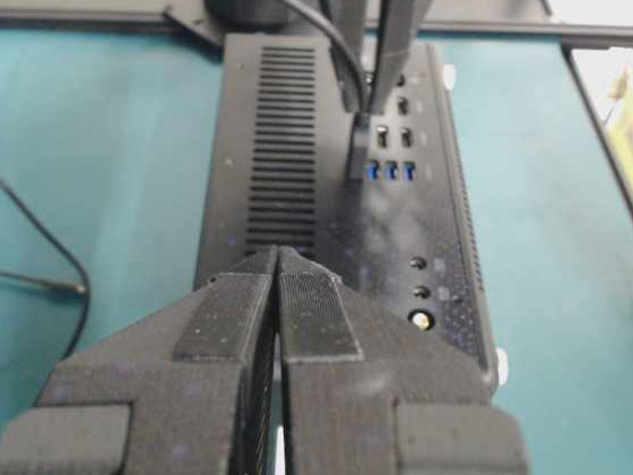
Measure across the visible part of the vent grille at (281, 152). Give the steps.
Actual size: about 3.0 cm
Opposite edges: (252, 152), (314, 152)
Apparent size = 314 - 252 = 62 px
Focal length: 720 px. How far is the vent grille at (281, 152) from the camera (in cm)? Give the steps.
Distance = focal length * actual size / apparent size = 720 * 3.0 / 62 = 34.8 cm
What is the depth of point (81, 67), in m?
0.695
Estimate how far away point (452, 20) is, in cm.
77.2
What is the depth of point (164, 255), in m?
0.554
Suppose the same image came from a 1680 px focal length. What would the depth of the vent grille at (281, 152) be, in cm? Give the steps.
Distance = focal length * actual size / apparent size = 1680 * 3.0 / 62 = 81.3 cm
